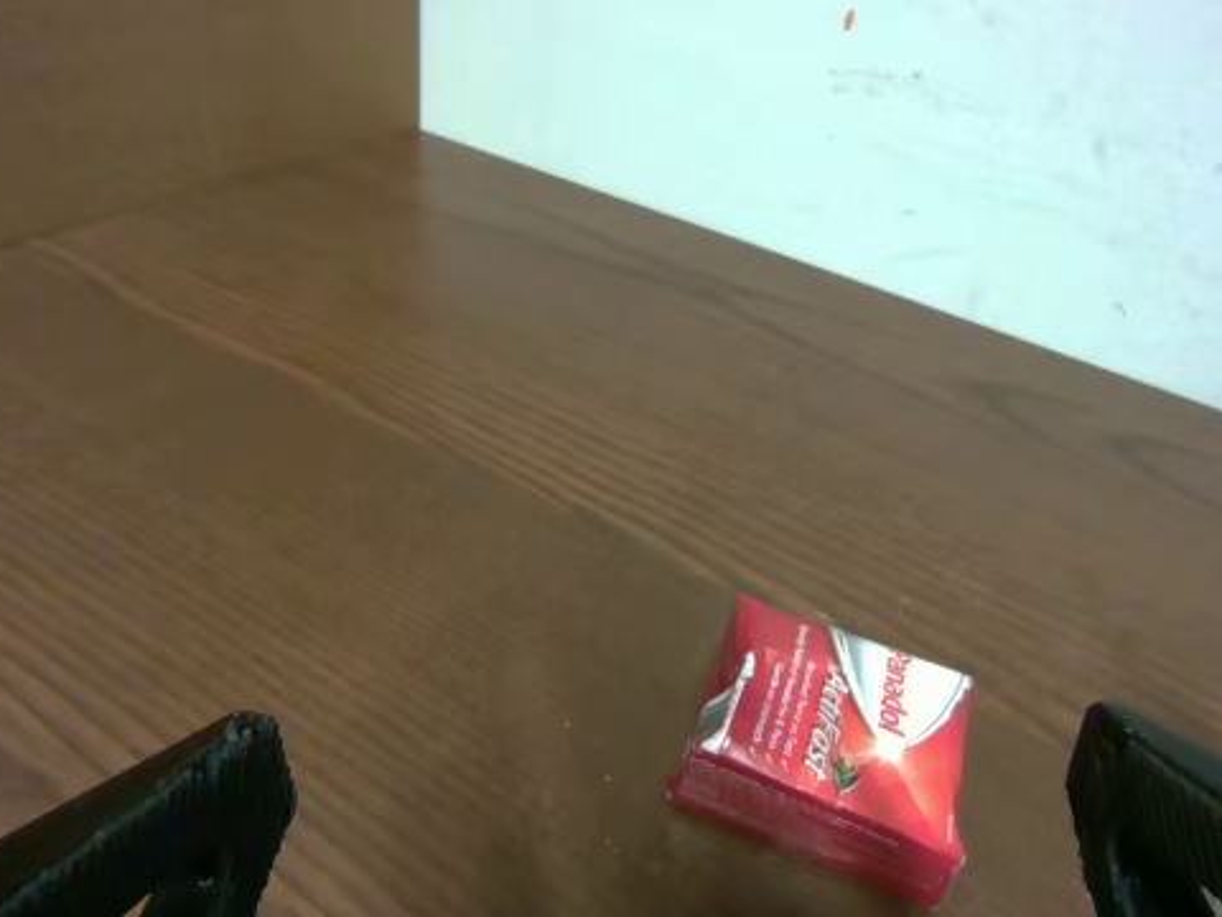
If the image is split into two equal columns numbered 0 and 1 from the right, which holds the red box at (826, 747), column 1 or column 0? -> Column 0
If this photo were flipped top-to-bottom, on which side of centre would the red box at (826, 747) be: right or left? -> Right
